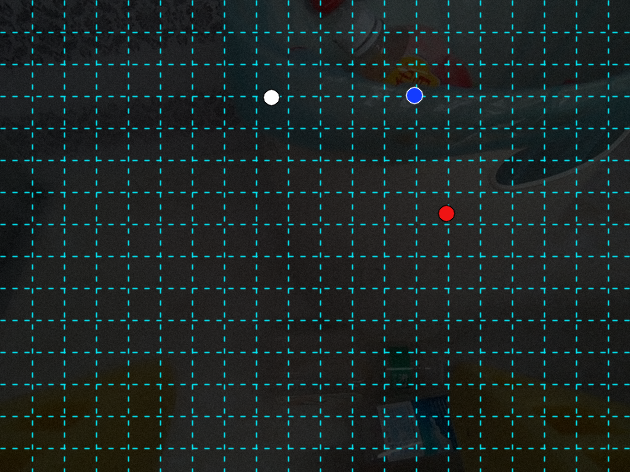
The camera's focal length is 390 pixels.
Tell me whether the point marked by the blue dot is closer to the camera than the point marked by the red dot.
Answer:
Yes
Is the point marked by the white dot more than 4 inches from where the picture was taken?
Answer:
Yes
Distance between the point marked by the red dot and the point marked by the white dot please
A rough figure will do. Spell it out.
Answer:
Four inches
